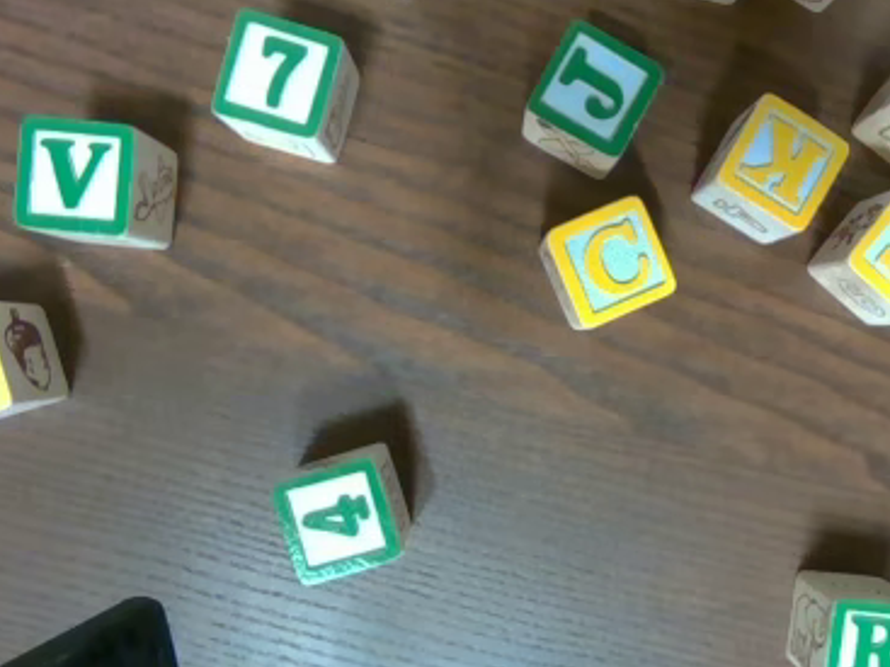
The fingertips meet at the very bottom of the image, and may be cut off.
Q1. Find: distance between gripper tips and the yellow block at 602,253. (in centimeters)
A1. 14.3

